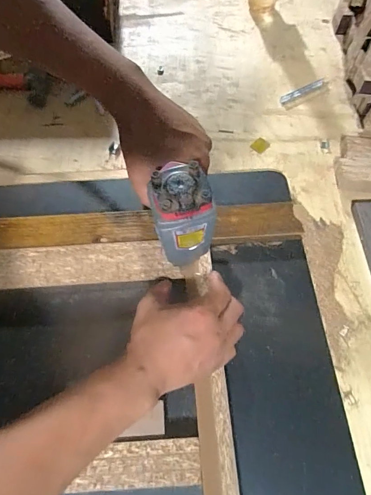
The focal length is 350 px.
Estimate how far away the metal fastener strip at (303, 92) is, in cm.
55.8
